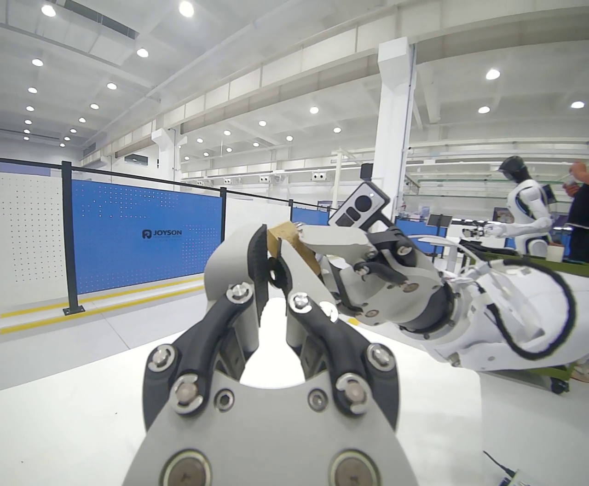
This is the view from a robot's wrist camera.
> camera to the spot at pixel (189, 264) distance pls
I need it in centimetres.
236.6
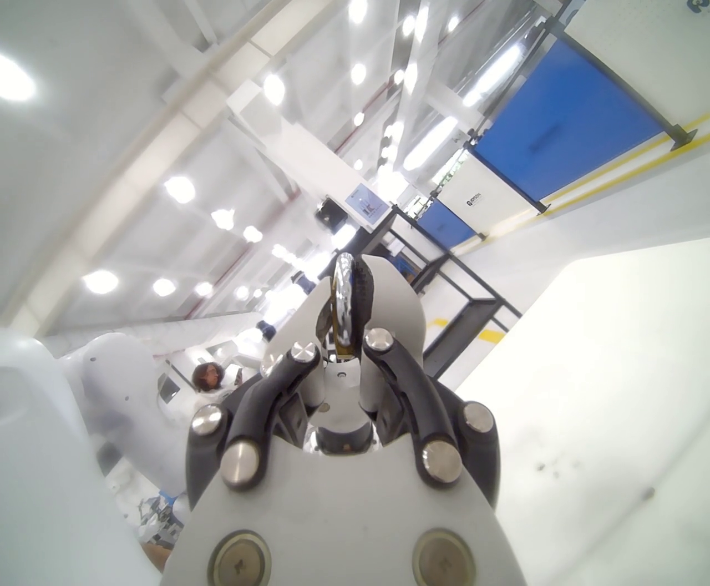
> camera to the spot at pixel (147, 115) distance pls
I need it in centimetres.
282.4
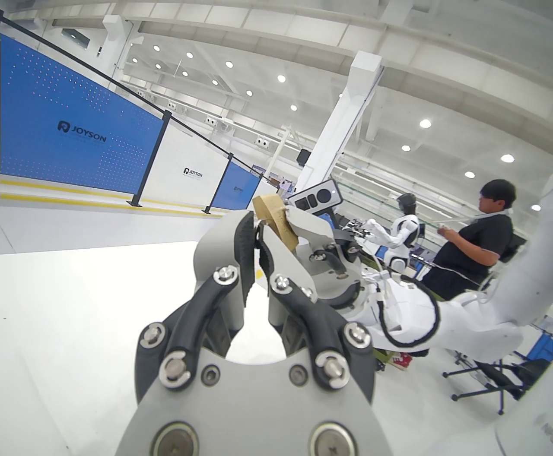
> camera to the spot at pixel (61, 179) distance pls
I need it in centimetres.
165.0
